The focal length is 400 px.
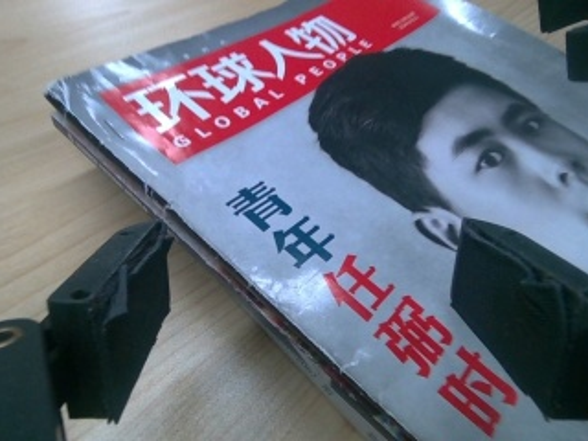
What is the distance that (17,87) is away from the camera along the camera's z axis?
0.209m

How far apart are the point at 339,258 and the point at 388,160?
0.053 metres

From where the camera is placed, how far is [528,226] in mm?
135

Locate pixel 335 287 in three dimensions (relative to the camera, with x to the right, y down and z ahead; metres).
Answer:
(0.011, 0.019, 0.114)

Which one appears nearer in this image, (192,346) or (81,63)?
(192,346)

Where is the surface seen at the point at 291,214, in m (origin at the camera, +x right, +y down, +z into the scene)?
(-0.001, -0.002, 0.129)

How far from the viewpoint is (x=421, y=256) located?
0.420ft

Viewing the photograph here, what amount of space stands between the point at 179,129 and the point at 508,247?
115mm

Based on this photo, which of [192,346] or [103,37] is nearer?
[192,346]

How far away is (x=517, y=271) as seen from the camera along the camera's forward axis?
75 mm

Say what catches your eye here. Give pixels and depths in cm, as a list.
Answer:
- magazine (392, 193): 14.4 cm

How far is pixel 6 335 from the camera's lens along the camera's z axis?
0.197 ft

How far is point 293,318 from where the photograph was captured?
0.106 meters

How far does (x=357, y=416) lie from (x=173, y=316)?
74 mm

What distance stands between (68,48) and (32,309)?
0.176 m

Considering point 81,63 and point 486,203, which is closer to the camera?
point 486,203

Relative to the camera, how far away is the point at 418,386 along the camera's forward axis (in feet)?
0.330

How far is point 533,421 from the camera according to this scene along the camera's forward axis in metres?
0.100
